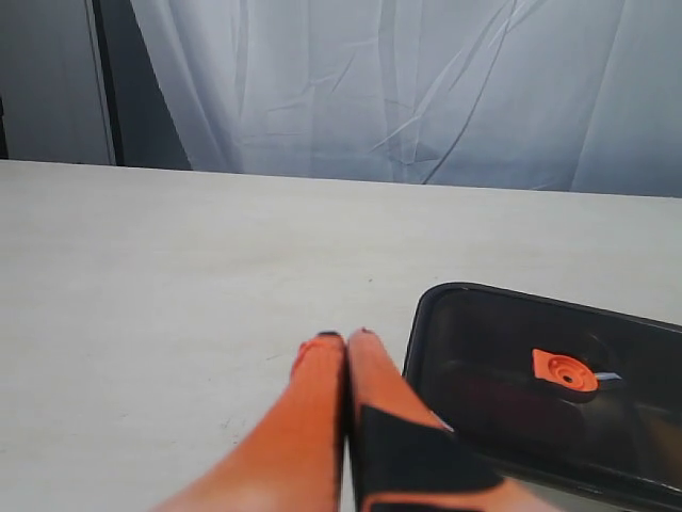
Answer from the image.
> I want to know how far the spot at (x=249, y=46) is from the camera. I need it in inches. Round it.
approx. 28 inches
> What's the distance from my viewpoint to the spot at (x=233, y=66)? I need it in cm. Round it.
approx. 72 centimetres
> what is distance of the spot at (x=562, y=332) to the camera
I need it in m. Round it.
approx. 0.38 metres
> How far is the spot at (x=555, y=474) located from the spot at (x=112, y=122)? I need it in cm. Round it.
approx. 101 centimetres
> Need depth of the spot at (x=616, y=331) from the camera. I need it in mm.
approx. 367 millimetres
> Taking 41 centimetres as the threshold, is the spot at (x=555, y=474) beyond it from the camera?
no
